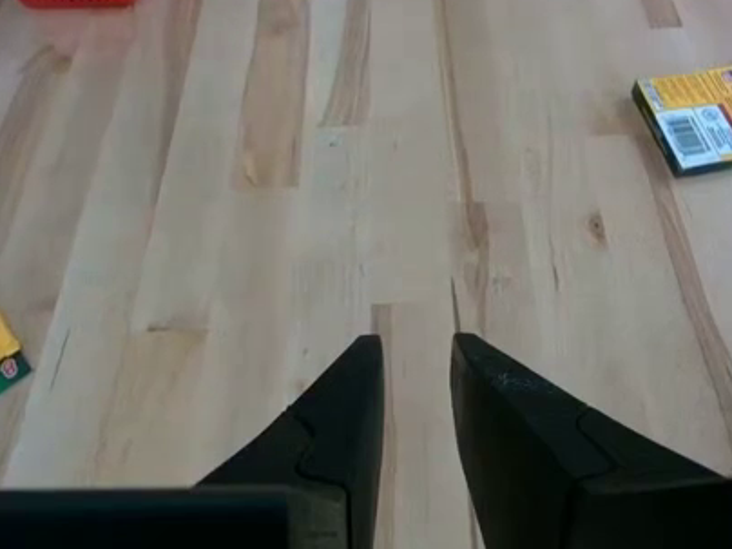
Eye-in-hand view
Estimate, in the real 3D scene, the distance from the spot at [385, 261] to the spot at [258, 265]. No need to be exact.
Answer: I get 7 centimetres.
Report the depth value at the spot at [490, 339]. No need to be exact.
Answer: Maybe 30 centimetres.
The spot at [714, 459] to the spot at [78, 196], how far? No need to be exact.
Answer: approx 38 centimetres
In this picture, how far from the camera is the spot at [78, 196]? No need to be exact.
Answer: 37 centimetres.
